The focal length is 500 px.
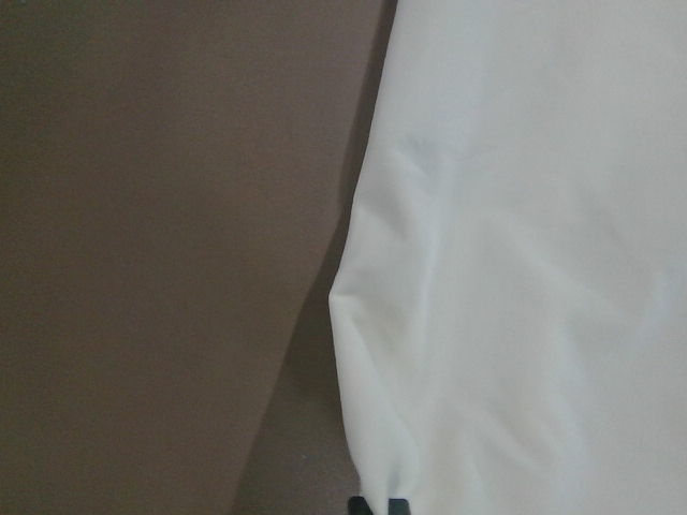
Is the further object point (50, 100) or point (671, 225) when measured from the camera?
point (671, 225)

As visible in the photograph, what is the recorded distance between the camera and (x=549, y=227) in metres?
0.21

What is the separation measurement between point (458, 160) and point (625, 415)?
130mm

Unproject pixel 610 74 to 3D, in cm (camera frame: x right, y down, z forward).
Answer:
(11.4, -8.0, 21.4)

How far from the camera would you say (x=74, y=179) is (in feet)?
0.61

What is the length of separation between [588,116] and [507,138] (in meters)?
0.04

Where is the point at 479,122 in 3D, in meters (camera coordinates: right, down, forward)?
(0.055, -0.057, 0.205)

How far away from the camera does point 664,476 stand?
213mm

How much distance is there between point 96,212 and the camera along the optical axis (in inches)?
7.39

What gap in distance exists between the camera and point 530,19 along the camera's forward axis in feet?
0.69

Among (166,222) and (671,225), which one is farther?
(671,225)

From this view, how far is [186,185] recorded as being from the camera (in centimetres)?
19.2

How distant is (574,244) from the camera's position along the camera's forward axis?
0.689 feet

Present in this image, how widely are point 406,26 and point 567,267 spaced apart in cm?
11.9

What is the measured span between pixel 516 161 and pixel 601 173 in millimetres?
38

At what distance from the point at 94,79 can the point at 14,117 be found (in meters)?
0.03

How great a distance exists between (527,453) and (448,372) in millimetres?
46

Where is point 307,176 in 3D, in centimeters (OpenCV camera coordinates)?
(-1.4, -3.3, 19.8)

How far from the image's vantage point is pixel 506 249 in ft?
0.67

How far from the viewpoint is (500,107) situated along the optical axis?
0.21 meters

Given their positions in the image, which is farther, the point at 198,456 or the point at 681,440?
the point at 681,440
